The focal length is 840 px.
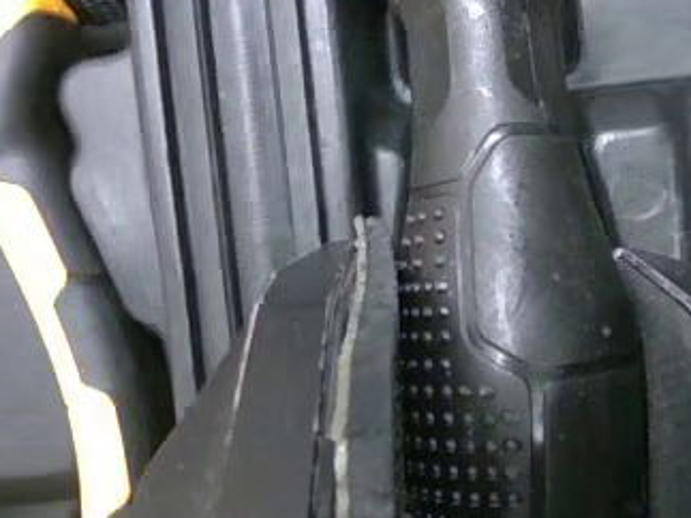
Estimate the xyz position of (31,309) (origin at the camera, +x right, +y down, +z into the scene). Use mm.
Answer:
(-43, 7, 122)

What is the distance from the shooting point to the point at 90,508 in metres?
0.118

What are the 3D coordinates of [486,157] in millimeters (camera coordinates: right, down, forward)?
(14, -10, 81)

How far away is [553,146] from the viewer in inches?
3.14

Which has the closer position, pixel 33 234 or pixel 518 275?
pixel 518 275

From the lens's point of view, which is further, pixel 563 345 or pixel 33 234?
pixel 33 234

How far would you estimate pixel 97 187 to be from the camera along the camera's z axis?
0.117 meters

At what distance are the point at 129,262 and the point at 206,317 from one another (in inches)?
0.53

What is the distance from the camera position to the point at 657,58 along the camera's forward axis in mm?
104

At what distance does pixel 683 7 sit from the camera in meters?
0.104

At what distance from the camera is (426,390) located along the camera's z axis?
0.082 m

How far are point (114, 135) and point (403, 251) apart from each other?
1.92 inches

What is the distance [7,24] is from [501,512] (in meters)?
0.091

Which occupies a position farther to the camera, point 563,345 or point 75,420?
point 75,420

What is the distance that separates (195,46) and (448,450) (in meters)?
0.060

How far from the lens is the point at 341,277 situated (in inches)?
3.09

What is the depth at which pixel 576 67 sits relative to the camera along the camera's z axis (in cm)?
10.7

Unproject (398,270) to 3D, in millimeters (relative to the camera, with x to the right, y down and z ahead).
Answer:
(6, 1, 86)

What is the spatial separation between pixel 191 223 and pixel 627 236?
0.055 meters

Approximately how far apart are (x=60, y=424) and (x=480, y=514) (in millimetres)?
68

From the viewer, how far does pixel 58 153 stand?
4.64 inches
